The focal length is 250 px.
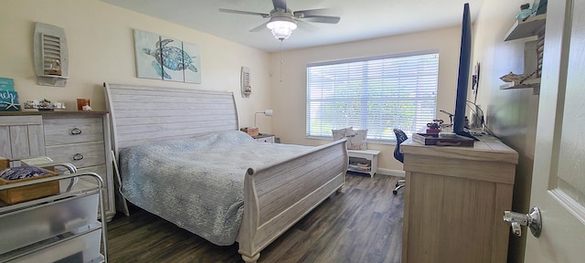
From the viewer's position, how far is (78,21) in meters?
2.62

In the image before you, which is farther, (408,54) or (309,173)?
(408,54)

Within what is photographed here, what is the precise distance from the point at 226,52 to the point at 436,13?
10.5 ft

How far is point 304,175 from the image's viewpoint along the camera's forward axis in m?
2.45

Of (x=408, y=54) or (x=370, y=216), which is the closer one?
(x=370, y=216)

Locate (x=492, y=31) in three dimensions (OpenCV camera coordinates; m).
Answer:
(1.79, -0.90, 2.22)

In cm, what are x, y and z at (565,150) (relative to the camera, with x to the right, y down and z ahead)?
(59, 4, 54)

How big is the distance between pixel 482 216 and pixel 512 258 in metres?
0.42

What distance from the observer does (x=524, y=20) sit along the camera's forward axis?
1.11 meters

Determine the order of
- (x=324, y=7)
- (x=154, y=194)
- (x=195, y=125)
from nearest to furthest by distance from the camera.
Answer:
1. (x=154, y=194)
2. (x=324, y=7)
3. (x=195, y=125)

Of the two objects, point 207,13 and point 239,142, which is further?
point 239,142

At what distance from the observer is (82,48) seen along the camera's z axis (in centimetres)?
266

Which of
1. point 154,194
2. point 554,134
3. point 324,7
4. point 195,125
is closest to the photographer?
point 554,134

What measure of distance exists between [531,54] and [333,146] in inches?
81.9

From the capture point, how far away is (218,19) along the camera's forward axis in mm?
3342

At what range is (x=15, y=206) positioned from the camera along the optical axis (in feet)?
2.64

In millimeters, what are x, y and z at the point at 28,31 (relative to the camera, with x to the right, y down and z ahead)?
(-2471, -938, 2326)

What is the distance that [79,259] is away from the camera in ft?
3.30

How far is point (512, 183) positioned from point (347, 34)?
335 cm

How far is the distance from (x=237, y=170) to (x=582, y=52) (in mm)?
2146

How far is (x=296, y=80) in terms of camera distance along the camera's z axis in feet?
16.9

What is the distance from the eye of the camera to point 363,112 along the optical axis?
4.53 m

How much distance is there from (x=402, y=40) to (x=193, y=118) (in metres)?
3.51
